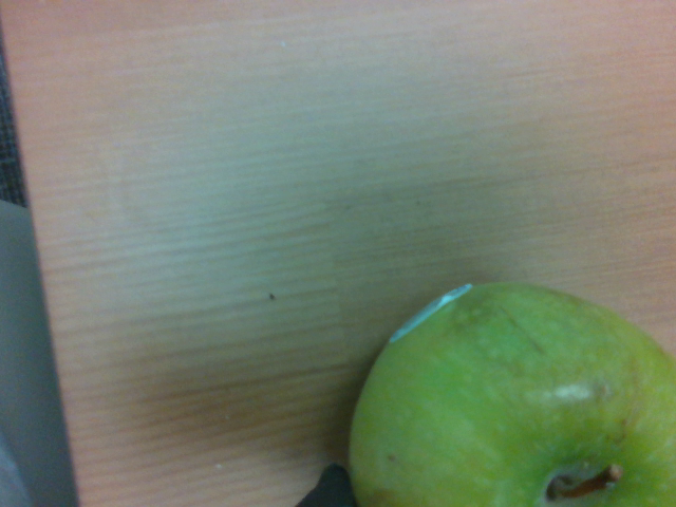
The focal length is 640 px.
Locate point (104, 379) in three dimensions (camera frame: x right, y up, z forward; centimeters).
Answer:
(-5.3, -3.0, 14.6)

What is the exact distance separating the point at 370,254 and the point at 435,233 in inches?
0.65

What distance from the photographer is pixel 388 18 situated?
15.0 centimetres

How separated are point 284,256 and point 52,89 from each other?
6.3 centimetres

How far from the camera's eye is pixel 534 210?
0.154 metres

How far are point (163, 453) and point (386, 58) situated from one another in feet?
0.343

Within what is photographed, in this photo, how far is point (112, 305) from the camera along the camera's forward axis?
146mm

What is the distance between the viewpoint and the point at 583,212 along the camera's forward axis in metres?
0.156

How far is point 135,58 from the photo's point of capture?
0.145 metres

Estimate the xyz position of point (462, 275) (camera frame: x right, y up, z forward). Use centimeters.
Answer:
(2.9, -0.7, 15.3)

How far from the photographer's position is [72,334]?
0.145 meters

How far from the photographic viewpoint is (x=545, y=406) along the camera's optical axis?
4.14 inches

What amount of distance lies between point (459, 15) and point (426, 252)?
5.7 centimetres

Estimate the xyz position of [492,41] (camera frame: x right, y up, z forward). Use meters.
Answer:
(0.036, 0.049, 0.153)

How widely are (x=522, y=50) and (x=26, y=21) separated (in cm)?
11.3

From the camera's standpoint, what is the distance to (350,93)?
0.490ft

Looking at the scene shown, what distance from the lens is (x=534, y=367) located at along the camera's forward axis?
0.353ft

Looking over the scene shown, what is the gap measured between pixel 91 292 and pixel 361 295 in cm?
6.1
